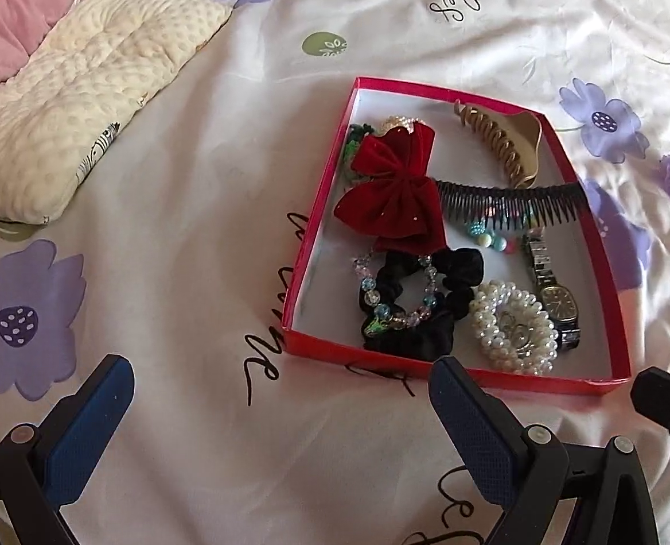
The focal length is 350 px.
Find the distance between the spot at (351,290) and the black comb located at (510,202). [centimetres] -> 13.7
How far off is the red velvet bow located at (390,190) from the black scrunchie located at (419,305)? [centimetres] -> 7.7
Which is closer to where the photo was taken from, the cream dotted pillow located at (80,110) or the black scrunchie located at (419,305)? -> black scrunchie
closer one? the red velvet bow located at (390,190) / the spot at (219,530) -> spot at (219,530)
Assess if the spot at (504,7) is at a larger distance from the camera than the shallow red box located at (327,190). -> Yes.
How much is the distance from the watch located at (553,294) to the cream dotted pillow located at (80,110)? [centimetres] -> 41.6
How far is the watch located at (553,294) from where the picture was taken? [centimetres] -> 20.3
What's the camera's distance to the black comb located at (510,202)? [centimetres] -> 23.5
